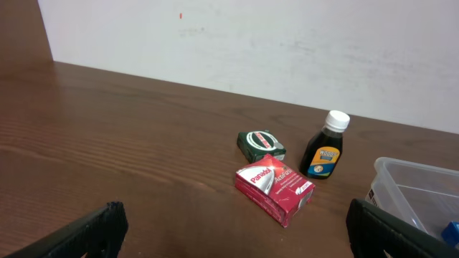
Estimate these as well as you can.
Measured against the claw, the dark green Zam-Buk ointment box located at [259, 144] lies right.
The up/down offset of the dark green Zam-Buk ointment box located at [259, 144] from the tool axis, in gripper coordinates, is 0.12 metres down.
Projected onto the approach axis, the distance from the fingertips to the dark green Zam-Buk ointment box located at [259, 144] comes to 0.27 metres.
